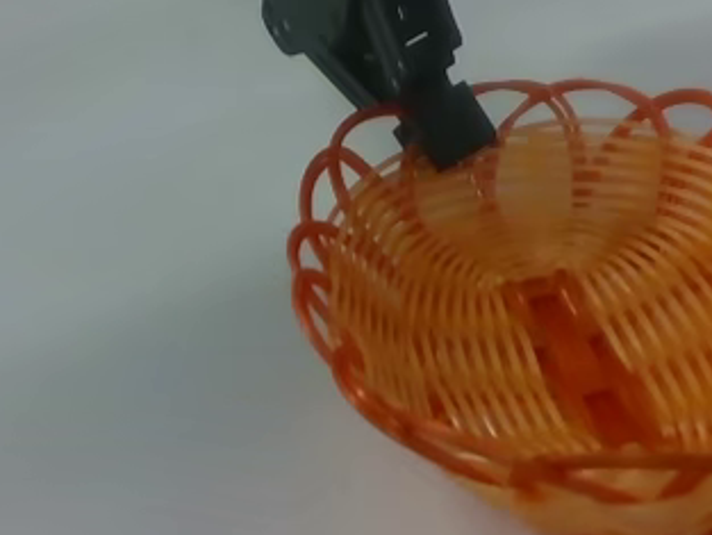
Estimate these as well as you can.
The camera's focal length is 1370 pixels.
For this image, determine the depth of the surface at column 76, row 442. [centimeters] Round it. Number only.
35
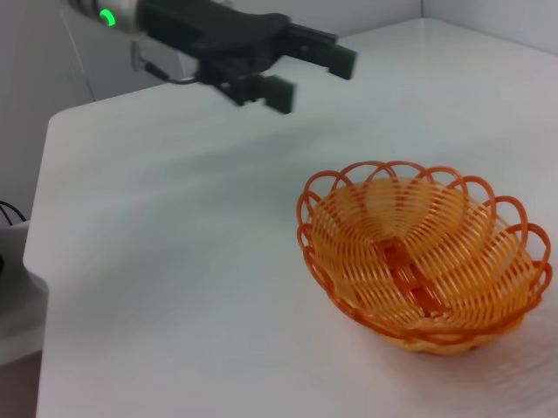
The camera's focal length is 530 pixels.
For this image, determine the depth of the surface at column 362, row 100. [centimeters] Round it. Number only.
60
